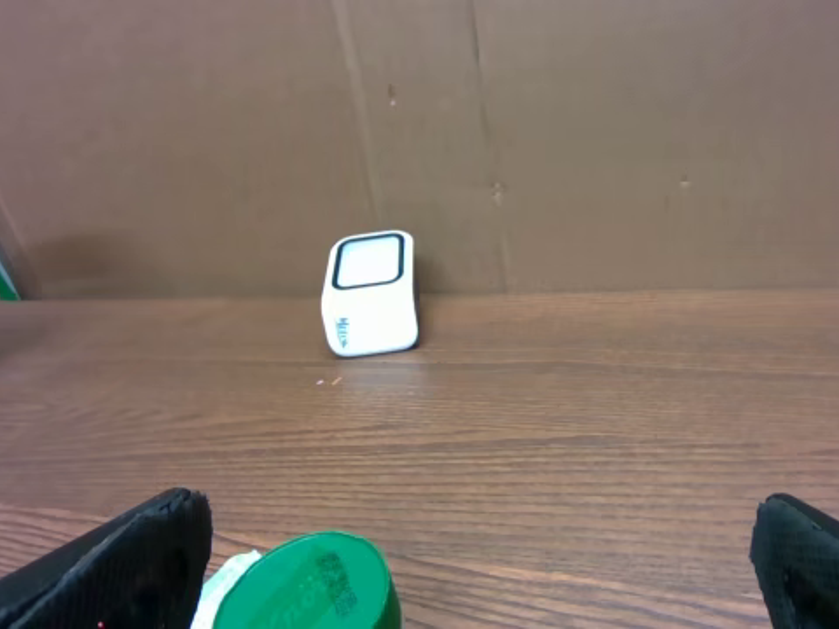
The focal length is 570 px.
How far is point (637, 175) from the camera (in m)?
0.563
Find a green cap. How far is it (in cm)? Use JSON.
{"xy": [317, 586], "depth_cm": 21.6}
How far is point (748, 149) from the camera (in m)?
0.526
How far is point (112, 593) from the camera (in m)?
0.072
